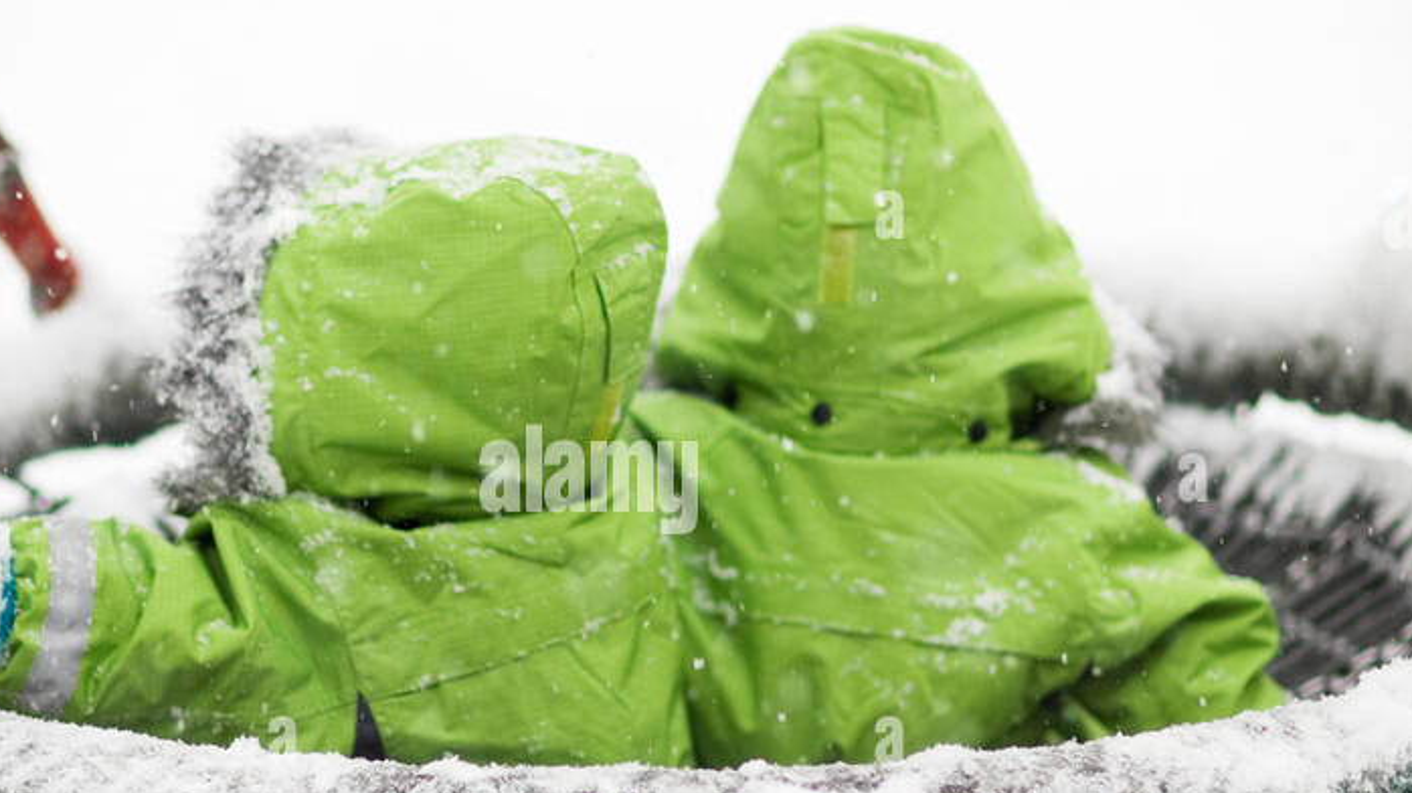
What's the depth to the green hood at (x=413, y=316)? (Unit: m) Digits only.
2.04
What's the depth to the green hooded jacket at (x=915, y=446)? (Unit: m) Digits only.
2.22
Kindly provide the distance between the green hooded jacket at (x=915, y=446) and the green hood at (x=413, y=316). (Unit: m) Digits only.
0.35
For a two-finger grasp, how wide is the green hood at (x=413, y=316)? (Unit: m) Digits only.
0.29
